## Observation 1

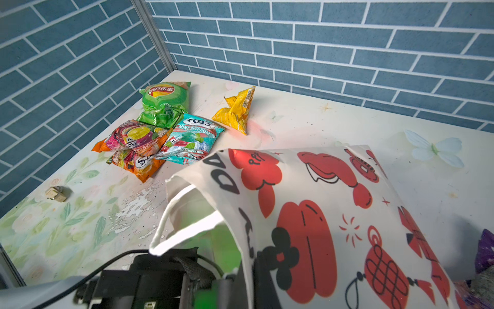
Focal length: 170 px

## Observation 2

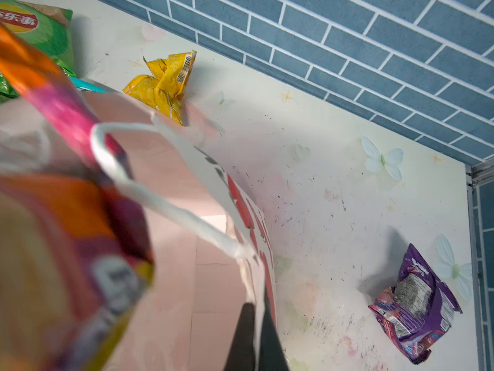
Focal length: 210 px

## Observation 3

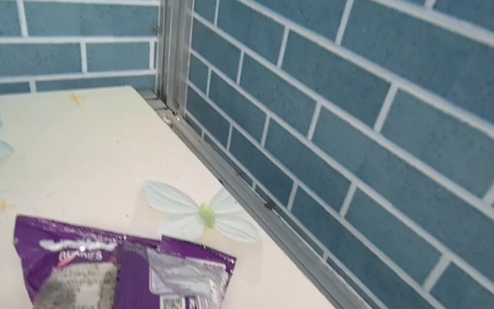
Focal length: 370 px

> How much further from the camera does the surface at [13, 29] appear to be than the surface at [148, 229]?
roughly 13.0 cm
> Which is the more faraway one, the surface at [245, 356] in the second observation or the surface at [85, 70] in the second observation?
the surface at [85, 70] in the second observation
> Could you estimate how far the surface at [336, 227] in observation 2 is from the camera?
roughly 38.2 cm
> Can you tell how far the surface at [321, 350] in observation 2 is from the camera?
roughly 30.5 cm
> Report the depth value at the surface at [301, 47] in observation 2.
roughly 44.1 cm
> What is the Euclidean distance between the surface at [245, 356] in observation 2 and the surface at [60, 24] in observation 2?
roughly 57.2 cm
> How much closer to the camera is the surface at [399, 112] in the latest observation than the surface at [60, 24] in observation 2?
10.2 cm
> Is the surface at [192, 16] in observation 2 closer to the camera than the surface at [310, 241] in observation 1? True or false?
false
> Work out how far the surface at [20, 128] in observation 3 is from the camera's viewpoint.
roughly 36.7 cm
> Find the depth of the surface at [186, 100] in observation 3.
roughly 55.8 cm
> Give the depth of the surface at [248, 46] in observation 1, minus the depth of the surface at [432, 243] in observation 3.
25.6 cm
